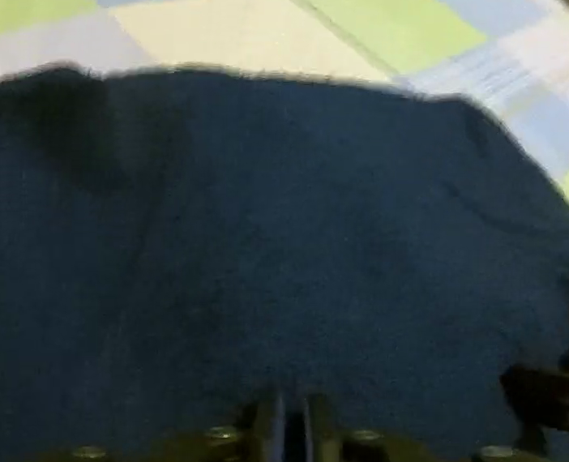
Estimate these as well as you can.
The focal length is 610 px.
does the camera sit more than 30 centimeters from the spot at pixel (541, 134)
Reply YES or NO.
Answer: YES.
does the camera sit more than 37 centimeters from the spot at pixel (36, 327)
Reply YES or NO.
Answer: NO.
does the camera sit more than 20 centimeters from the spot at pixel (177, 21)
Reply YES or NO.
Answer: YES.
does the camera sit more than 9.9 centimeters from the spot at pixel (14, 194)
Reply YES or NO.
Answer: YES.
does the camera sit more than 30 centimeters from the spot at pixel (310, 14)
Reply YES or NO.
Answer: YES.
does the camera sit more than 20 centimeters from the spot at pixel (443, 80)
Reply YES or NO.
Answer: YES.
